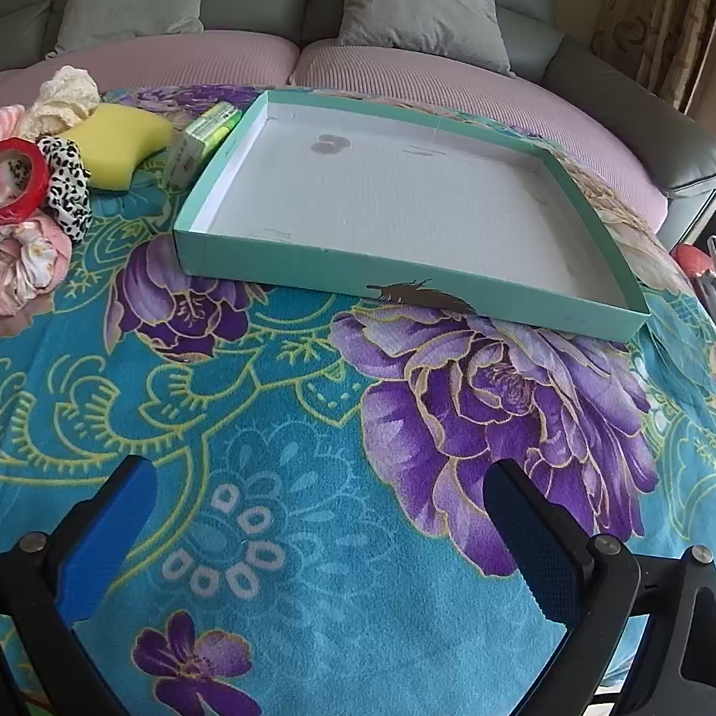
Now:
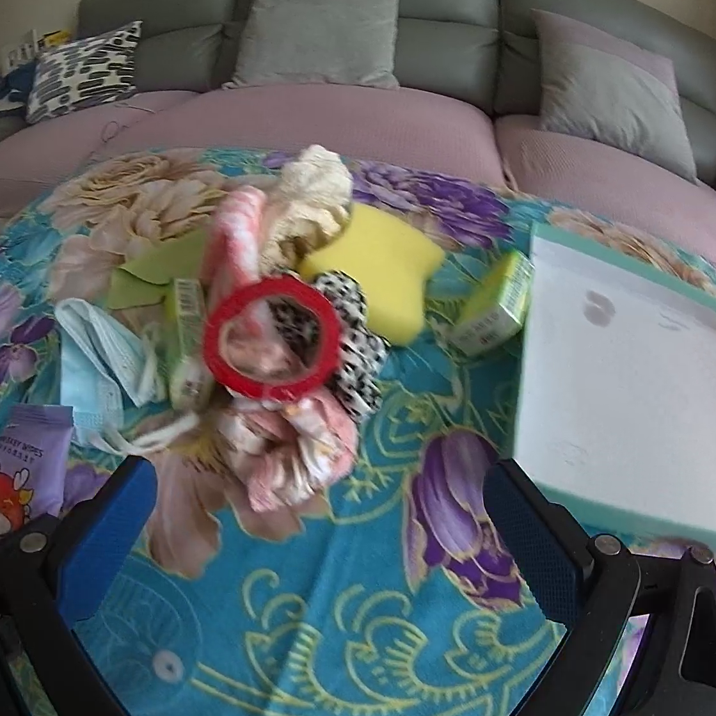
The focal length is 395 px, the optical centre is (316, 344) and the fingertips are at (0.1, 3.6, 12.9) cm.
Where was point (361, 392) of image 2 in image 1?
[67, 208]
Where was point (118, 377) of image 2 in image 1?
out of view
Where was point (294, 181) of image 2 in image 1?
[45, 94]
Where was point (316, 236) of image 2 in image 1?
[63, 130]
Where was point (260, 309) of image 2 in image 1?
[2, 170]
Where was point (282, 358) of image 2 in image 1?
[10, 193]
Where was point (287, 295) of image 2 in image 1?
[13, 151]
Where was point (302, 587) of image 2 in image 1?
[25, 364]
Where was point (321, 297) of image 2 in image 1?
[36, 148]
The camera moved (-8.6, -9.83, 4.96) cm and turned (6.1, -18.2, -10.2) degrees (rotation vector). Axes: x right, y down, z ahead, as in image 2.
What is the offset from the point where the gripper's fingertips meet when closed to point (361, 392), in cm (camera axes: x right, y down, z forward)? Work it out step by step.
Same point in image 1: (67, 208)
Lens distortion: too large to triangulate
Depth by eye ~ 18.2 cm
Right of the camera = (x - centre x) * depth / focal length = (361 - 316) * 18.2 / 395 = 2.1 cm
Down from the camera = (y - centre y) * depth / focal length = (392 - 344) * 18.2 / 395 = 2.2 cm
Offset = (right, down, depth) - fingertips = (2.1, 2.2, 18.2) - (0.1, 3.6, 12.9) = (2.0, -1.4, 5.3) cm
If I closed now, would that point be between the fingertips? no
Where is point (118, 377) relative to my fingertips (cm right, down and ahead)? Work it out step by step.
Same point in image 1: out of view, so can't triangulate
Depth by eye ~ 20.8 cm
Right of the camera ~ -11.5 cm
Down from the camera ~ 1.9 cm
Offset = (right, down, depth) - fingertips = (-11.5, 1.9, 20.8) - (0.1, 3.6, 12.9) = (-11.6, -1.7, 7.9) cm
If I closed now, would that point be between the fingertips? no
